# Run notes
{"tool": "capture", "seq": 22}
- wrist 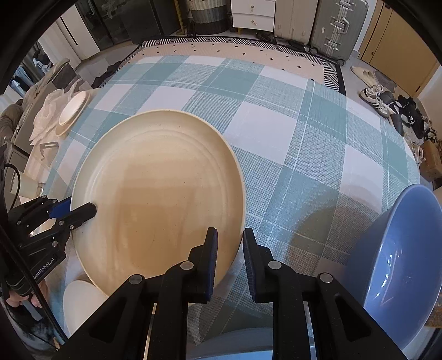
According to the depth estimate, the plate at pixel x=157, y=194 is 17.1cm from the camera.
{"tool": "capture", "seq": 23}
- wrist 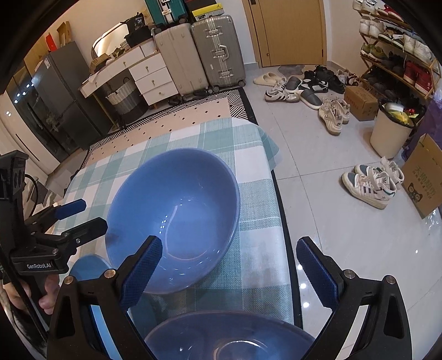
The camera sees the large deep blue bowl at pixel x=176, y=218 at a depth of 25.5cm.
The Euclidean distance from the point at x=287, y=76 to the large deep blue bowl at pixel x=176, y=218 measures 194.6cm.
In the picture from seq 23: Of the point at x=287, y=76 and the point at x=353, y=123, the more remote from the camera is the point at x=287, y=76.
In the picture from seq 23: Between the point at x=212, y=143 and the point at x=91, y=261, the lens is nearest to the point at x=91, y=261.
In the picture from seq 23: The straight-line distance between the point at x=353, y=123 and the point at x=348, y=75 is 82.1cm.
